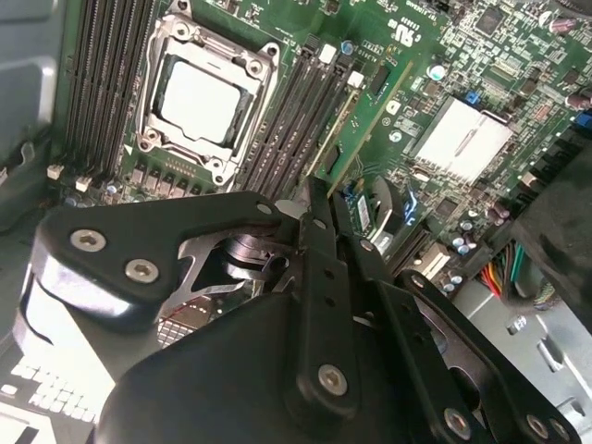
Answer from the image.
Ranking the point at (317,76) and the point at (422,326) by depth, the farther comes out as the point at (317,76).
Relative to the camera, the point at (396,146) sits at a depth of 9.5 in.
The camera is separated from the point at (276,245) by 4.6 in.
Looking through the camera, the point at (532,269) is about 9.2 in away.
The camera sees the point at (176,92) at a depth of 8.9 in.
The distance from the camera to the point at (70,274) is 2.7 in.
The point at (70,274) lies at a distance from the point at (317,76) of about 7.4 in.
